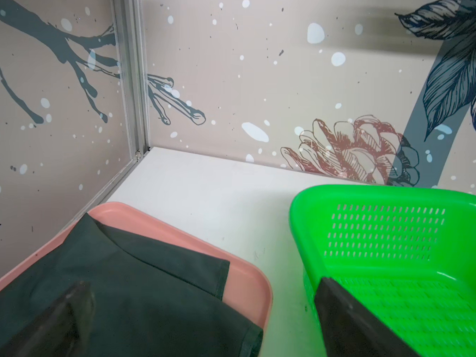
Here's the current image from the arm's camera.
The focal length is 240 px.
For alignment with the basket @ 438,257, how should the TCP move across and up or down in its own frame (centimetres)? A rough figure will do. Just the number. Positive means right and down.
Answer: [+29, +15]
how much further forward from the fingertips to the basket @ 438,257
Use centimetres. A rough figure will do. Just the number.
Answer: 14
